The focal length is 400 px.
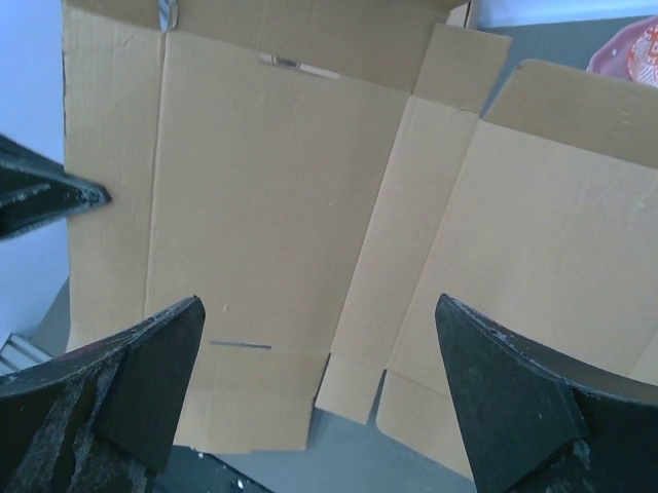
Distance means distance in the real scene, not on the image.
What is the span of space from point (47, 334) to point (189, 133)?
0.63 meters

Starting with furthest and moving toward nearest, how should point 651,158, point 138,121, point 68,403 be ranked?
point 138,121 → point 651,158 → point 68,403

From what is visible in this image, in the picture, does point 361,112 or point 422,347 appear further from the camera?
point 422,347

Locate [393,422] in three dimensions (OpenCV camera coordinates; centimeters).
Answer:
(6.3, 17.0, 39.4)

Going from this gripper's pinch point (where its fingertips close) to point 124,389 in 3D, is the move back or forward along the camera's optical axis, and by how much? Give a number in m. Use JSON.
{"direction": "back", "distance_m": 0.058}

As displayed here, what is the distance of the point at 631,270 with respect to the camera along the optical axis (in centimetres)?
26.2

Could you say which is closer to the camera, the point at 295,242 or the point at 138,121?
the point at 138,121

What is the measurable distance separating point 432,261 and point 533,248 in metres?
0.07

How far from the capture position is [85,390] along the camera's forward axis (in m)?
0.08

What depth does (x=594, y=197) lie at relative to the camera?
25.9 centimetres

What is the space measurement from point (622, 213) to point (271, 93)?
24.2cm

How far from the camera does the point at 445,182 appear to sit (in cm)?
29.4

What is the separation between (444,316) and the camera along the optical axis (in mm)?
140

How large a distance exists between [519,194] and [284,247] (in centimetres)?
17.8

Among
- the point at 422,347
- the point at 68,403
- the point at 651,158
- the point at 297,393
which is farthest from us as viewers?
the point at 297,393

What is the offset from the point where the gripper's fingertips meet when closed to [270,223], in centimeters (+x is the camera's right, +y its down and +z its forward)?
(-4.2, -4.1, 16.6)

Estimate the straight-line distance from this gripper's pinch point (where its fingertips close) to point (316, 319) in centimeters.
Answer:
22.5

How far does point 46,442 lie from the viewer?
66 millimetres

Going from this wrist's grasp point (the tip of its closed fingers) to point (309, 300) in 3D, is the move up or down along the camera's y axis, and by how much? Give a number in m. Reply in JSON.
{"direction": "down", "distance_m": 0.024}

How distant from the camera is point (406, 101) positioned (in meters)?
0.28

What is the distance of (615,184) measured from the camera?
9.96 inches

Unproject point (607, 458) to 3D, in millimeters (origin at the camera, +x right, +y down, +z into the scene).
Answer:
(43, 32, 61)

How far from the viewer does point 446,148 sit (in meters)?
0.28

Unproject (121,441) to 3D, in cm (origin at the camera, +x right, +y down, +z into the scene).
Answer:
(-4.7, 4.3, 9.0)

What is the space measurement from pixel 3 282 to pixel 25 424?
2.758 ft

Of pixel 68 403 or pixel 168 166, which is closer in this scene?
pixel 68 403

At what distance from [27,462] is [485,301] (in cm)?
30.2
